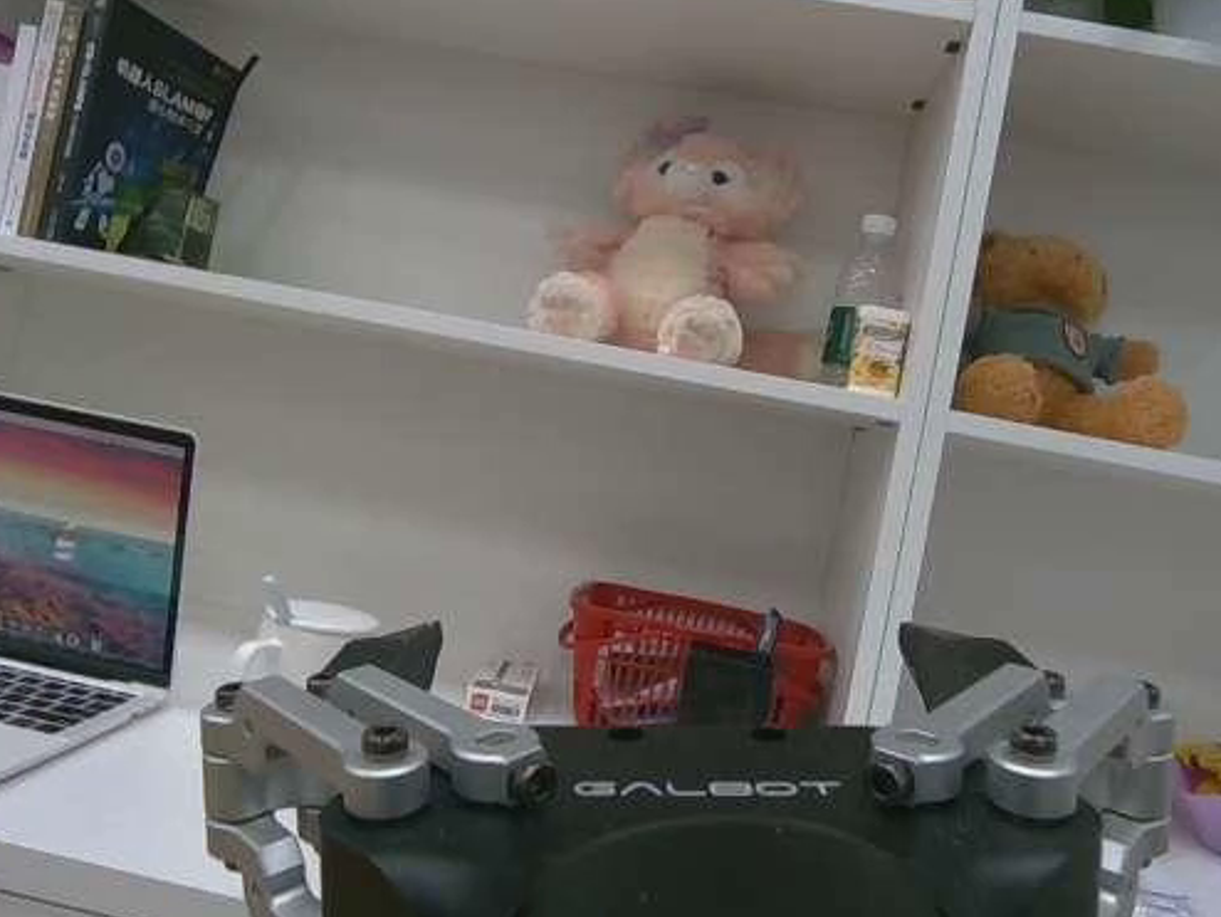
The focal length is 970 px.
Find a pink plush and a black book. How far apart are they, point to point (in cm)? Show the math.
Pink plush: pixel (656, 283), depth ≈ 92.3 cm
Black book: pixel (152, 92), depth ≈ 99.5 cm
Gap in the image plane ≈ 56.1 cm
Depth gap = 99.5 - 92.3 = 7.2 cm
Straight-line distance = √(gap in the image plane² + depth gap²) = √(56.1² + 7.2²) = 56.6 cm
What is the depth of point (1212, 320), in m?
1.027
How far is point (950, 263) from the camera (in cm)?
81.2
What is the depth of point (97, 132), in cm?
94.2
